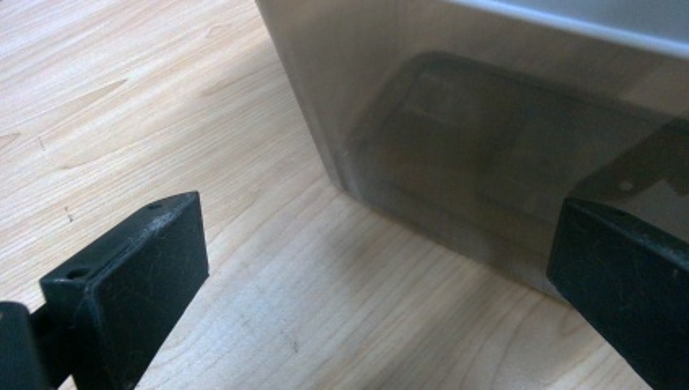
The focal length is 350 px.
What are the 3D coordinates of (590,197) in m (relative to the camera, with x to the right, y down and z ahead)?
(0.057, 0.000, 0.081)

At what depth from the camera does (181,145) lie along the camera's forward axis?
0.205 meters

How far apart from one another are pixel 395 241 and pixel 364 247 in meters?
0.014

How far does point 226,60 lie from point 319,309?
183mm

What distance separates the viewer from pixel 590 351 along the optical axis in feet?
0.431

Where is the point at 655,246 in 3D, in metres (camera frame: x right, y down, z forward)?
(0.058, 0.010, 0.066)

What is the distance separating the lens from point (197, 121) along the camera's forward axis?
21.5 centimetres

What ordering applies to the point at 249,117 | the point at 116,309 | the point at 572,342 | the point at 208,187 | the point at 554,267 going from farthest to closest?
the point at 249,117, the point at 208,187, the point at 572,342, the point at 554,267, the point at 116,309

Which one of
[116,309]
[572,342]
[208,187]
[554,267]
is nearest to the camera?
[116,309]

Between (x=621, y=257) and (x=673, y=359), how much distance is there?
0.062 ft

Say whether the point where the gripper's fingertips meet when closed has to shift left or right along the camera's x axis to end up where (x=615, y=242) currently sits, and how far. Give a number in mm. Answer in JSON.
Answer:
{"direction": "right", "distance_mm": 46}

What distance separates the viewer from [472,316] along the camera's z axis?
14.2 cm

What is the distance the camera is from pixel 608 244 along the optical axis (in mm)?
74

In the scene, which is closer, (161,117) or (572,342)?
(572,342)

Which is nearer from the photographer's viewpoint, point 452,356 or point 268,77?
point 452,356

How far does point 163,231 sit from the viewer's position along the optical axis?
74 millimetres

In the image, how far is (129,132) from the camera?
21.5 centimetres

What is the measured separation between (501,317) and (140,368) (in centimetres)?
12.7

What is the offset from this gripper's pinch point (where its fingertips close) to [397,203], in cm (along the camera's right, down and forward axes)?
(1.3, -0.4, 3.6)

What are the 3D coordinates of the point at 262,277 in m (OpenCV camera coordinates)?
(-0.037, 0.037, 0.159)

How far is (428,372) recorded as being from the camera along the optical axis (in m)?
0.133

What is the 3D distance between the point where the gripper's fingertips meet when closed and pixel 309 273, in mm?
58

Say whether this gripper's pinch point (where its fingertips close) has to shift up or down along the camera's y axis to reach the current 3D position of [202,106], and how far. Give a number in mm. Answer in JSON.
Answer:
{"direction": "up", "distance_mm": 63}

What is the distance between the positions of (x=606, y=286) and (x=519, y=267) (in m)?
0.059

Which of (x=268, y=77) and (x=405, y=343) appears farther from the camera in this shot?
(x=268, y=77)

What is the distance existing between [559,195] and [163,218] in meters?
0.093

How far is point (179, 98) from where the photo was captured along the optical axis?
0.227m
